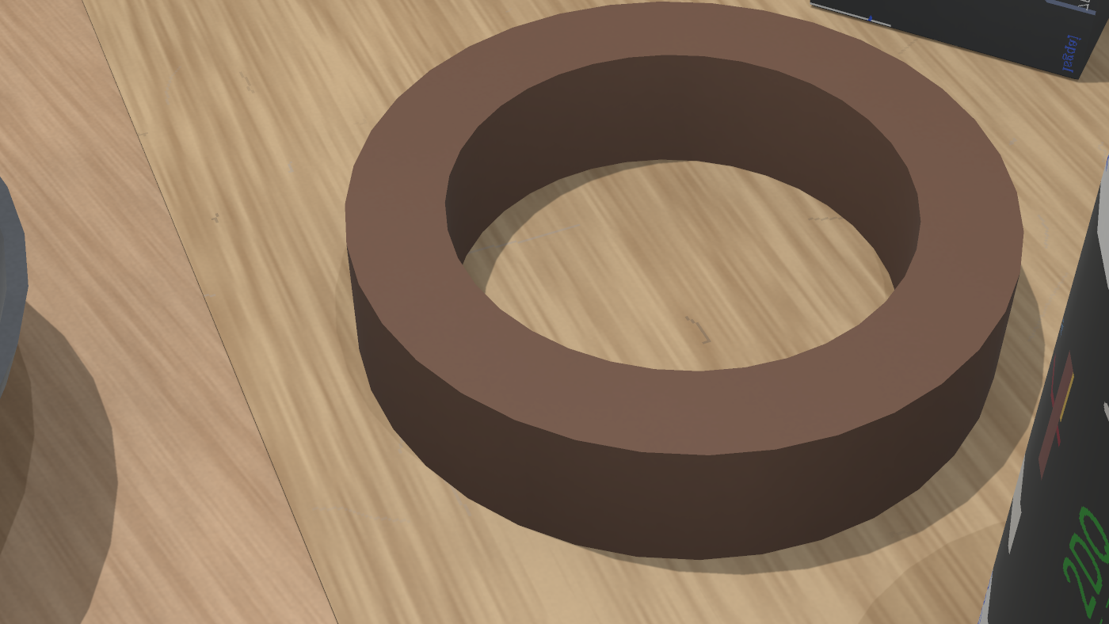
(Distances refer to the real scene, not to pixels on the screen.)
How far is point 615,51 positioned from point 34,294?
4.31 inches

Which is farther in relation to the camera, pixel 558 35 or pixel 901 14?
pixel 901 14

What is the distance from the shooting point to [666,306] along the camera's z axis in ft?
0.996

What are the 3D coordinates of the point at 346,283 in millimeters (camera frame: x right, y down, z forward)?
(-36, -5, 308)

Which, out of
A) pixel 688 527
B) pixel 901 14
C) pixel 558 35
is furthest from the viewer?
pixel 901 14

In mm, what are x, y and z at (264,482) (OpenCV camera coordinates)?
(-45, 27, 278)

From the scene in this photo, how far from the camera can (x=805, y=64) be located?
0.312 metres

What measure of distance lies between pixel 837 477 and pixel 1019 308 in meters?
0.063

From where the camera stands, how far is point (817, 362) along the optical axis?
10.29 inches

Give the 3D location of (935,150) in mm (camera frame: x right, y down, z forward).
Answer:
(63, -27, 295)

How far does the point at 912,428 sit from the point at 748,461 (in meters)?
0.027

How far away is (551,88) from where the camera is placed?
0.311m

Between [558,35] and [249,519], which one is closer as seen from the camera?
[249,519]

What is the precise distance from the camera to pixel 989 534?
269mm

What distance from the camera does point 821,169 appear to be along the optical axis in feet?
1.042

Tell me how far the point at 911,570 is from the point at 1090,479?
0.345ft

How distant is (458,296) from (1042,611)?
0.385 feet

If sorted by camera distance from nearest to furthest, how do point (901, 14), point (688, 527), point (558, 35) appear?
point (688, 527), point (558, 35), point (901, 14)

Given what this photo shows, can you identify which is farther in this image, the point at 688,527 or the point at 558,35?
the point at 558,35

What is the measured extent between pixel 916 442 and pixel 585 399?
0.165 feet

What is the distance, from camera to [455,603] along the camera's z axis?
0.261 m

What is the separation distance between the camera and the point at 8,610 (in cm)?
26.1

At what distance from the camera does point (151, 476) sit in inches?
10.99
